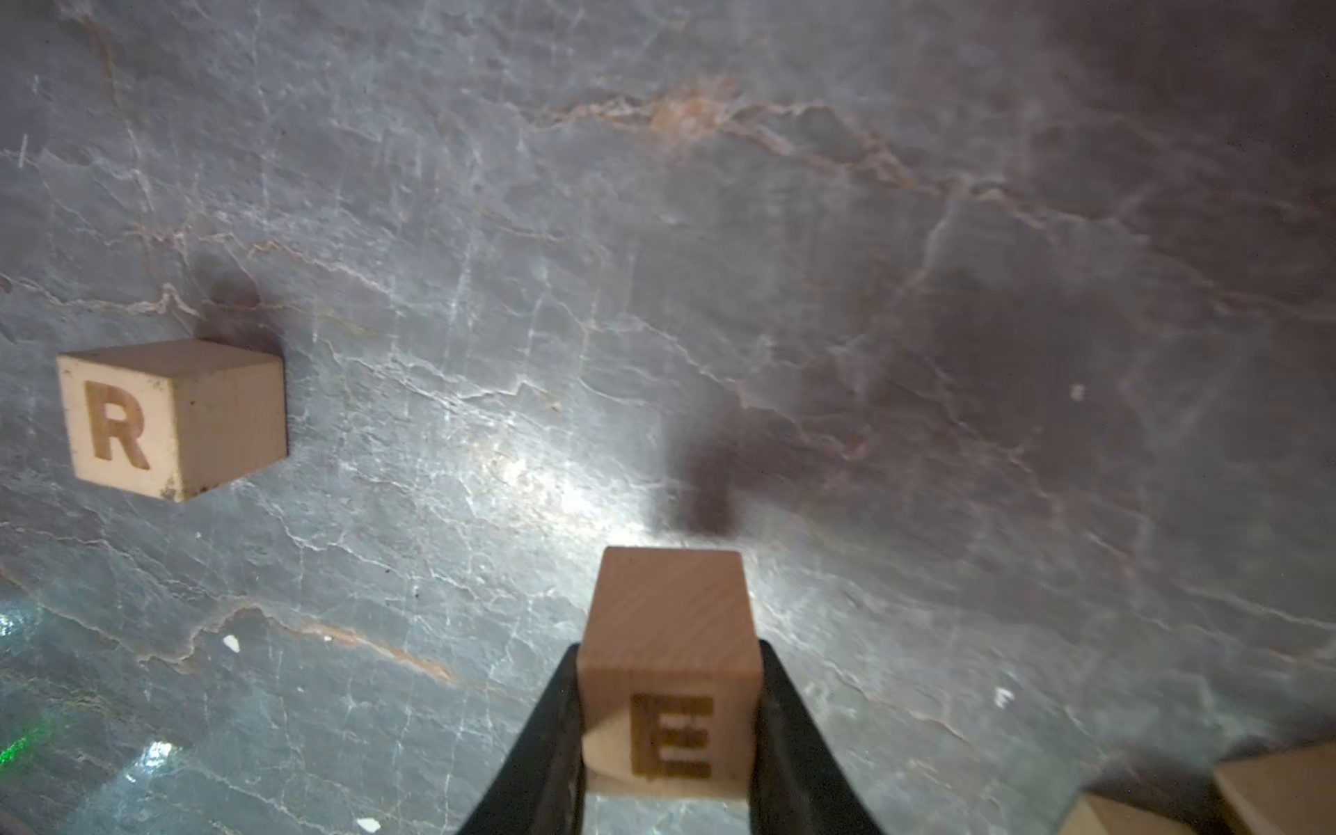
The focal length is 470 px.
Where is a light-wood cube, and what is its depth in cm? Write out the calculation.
Location: (174, 410)
Endpoints: (167, 342), (184, 499)
Size in pixels = sqrt((184 - 167)^2 + (499 - 342)^2) = 158 px
True size ≈ 4.1 cm
Depth = focal length * true size / size in pixels = 470 * 4.1 / 158 = 12.2 cm
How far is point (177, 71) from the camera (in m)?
0.124
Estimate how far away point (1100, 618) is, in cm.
12.4
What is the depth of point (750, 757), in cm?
8.3
